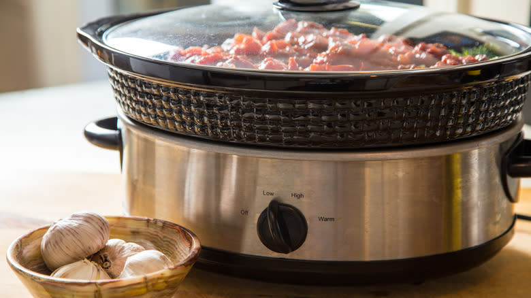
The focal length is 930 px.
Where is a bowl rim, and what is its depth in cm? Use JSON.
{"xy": [111, 281], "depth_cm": 62.1}
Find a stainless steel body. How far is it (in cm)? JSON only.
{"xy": [323, 193], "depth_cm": 67.4}
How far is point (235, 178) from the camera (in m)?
0.69
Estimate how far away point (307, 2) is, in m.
0.78
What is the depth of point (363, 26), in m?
0.76
